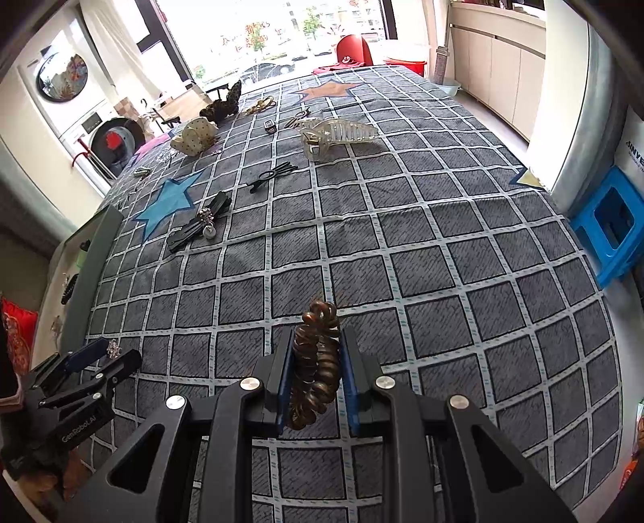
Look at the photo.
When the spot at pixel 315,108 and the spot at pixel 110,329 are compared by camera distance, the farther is the spot at pixel 315,108.
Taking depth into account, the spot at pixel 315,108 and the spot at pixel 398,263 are 300 millimeters apart.
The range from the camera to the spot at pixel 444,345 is 125 millimeters.
